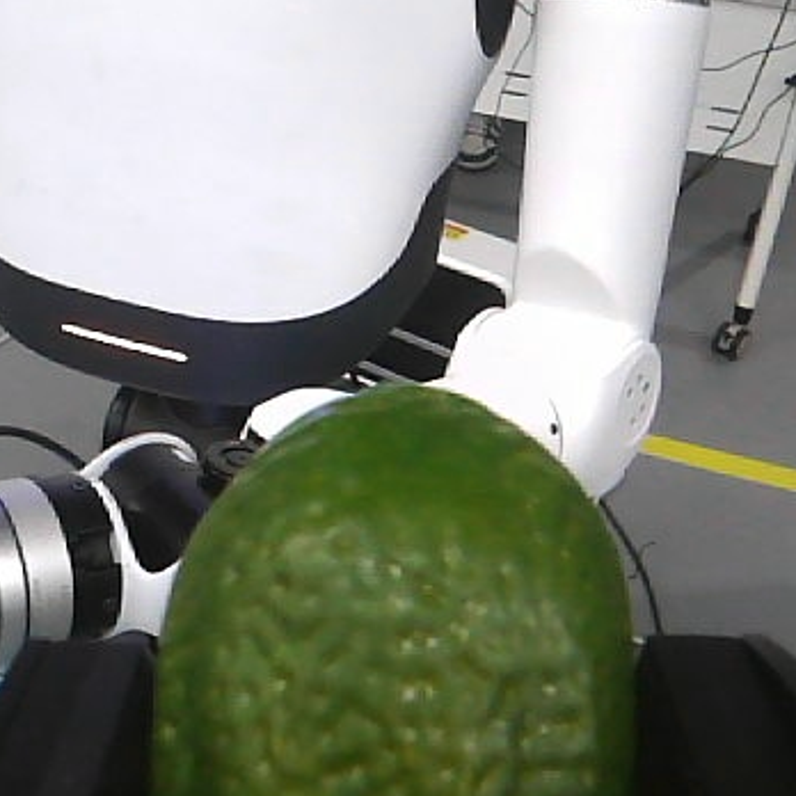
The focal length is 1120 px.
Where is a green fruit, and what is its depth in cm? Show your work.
Location: (392, 737)
Opposite edges: (158, 694), (632, 694)
Span in the image = 632 - 158 = 474 px
Real span ≈ 4.4 cm
Distance from the camera = focal length * real span / span in the image = 1120 * 4.4 / 474 = 10.4 cm
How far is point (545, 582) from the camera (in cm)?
10.3
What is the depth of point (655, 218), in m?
0.58
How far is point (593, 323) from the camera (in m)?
0.59
